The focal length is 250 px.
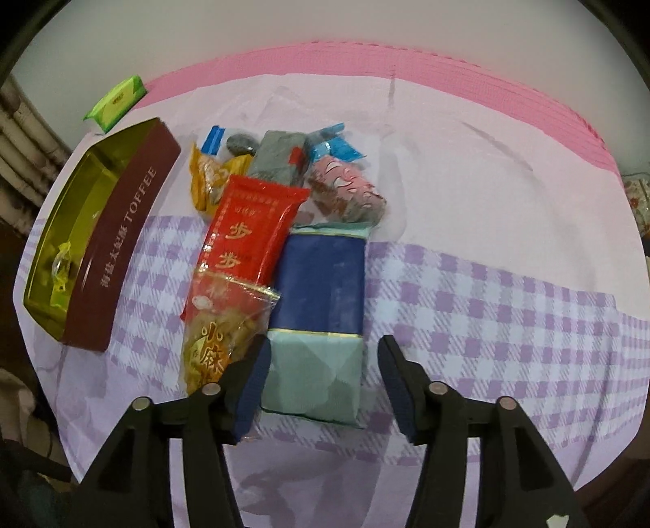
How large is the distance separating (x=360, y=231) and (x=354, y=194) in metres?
0.024

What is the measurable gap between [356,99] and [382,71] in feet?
0.313

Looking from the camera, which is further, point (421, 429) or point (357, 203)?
point (357, 203)

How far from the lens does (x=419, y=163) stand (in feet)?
0.598

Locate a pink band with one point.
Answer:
(447, 69)

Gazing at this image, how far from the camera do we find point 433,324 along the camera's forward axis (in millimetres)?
141

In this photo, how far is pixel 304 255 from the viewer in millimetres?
147

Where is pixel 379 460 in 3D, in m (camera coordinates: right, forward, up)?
(0.033, 0.116, -0.109)

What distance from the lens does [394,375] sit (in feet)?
0.300

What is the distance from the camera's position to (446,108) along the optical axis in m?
0.210

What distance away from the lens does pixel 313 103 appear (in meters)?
0.222

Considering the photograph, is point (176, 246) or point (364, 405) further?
point (176, 246)

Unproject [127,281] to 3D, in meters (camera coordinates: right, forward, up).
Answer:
(-0.172, 0.169, -0.005)

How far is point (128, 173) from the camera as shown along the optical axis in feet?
0.515

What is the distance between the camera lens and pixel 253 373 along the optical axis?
8.9cm

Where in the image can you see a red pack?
[252, 228]

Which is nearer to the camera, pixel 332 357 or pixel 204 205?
pixel 332 357

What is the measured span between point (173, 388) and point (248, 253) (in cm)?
10.9

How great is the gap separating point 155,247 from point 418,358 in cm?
21.5
